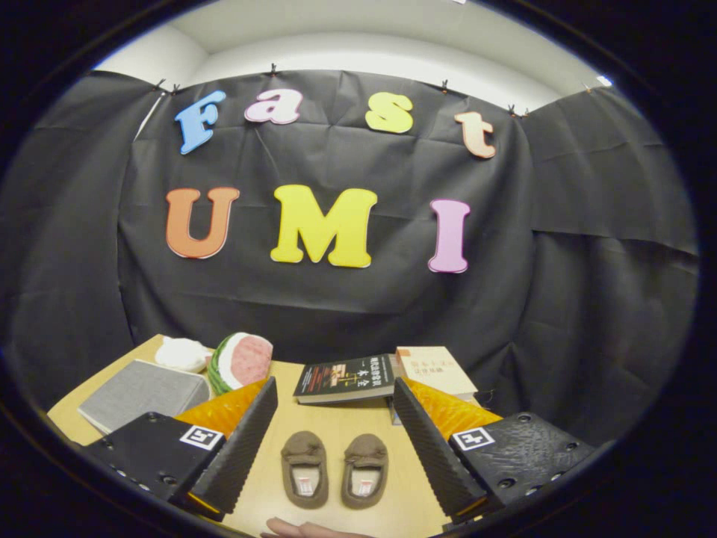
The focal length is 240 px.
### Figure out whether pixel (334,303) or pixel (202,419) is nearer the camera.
pixel (202,419)

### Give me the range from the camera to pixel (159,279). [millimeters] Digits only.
751

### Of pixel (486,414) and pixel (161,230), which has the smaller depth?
pixel (486,414)

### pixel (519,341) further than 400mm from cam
Yes

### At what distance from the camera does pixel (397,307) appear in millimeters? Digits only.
837

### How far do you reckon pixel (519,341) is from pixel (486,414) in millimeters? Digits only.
1039

